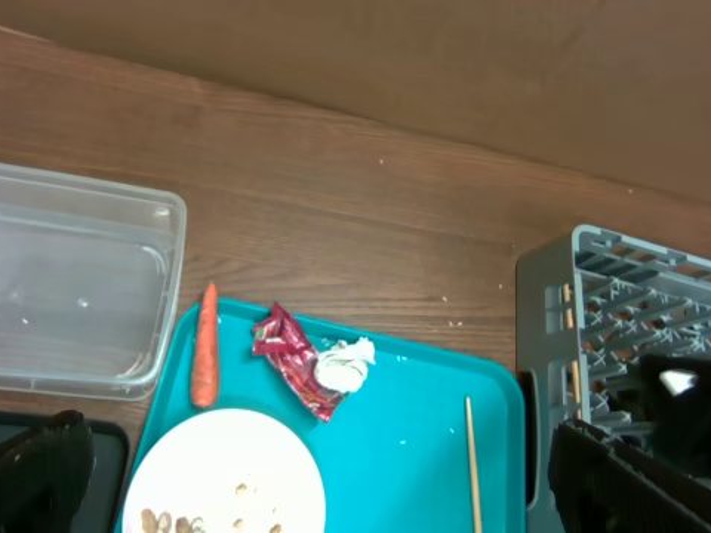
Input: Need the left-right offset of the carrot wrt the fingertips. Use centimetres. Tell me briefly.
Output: Maybe 11.8 cm to the left.
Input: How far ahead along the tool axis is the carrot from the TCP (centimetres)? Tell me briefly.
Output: Roughly 31.1 cm.
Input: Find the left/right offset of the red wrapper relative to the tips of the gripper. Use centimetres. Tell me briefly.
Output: Roughly 4.2 cm to the left for the red wrapper.
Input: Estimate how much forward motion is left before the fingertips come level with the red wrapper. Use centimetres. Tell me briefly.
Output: Still 35.1 cm.
